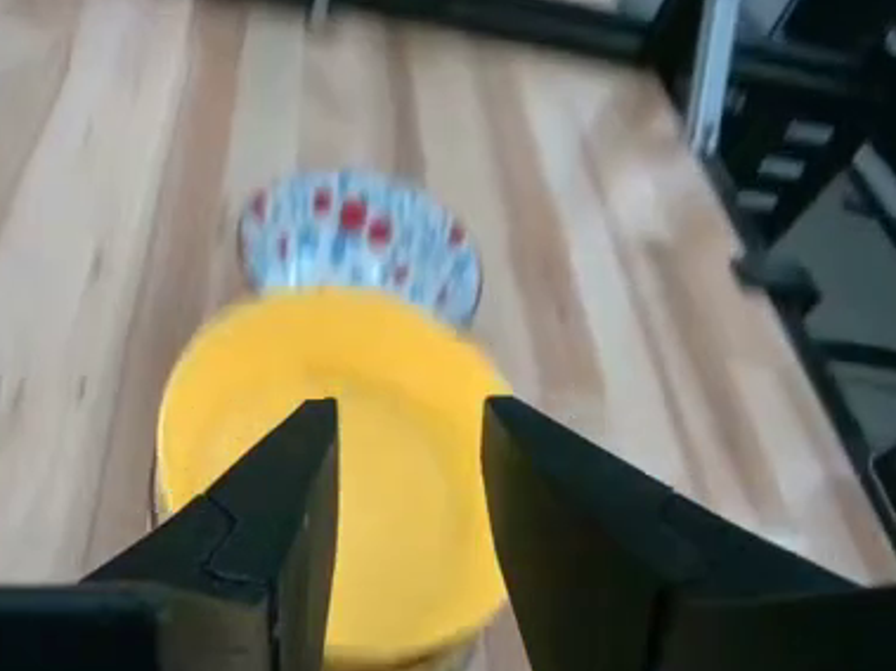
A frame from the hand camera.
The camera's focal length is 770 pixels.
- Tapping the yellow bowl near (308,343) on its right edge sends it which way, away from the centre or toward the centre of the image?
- Away from the centre.
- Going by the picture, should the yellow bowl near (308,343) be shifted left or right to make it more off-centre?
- Left.
